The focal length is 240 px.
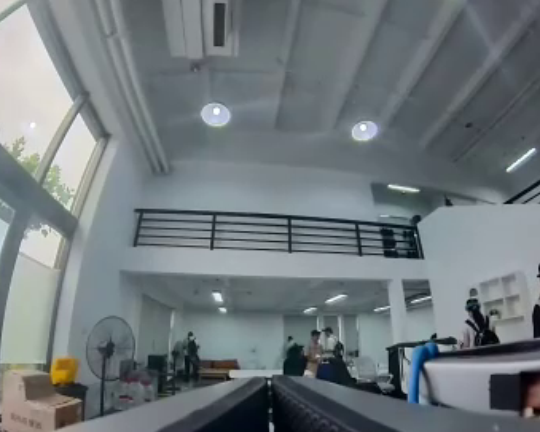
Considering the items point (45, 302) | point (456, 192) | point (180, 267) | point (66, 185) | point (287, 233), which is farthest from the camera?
point (456, 192)

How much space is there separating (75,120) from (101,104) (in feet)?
1.513

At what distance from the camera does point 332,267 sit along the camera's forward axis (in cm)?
423.0

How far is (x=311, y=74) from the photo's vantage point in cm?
453.2

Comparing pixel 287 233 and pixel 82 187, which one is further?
pixel 287 233

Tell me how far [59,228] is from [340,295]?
5.752m

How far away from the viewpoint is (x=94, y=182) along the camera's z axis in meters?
3.310

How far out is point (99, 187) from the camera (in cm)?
328.1

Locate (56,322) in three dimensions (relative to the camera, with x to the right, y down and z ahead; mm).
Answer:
(-2736, 1262, 2248)

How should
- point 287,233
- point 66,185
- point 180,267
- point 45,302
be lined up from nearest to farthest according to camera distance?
point 45,302
point 66,185
point 180,267
point 287,233

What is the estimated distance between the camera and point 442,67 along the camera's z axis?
13.545 feet

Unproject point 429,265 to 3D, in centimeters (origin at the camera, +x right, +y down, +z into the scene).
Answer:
(333.6, 94.2, 443.9)

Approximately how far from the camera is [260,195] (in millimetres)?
4907

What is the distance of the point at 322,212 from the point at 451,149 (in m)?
4.538

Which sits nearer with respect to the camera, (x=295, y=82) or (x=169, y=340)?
(x=295, y=82)

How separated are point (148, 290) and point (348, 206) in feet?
15.921

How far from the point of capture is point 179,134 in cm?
537.7

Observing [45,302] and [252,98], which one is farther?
[252,98]

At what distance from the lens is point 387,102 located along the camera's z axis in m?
4.978

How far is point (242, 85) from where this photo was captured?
463.4 cm

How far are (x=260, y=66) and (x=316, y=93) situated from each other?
4.222 ft

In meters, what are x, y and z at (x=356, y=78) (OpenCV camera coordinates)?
(1.744, -2.853, 4.598)

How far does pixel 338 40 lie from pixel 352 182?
9.586 ft
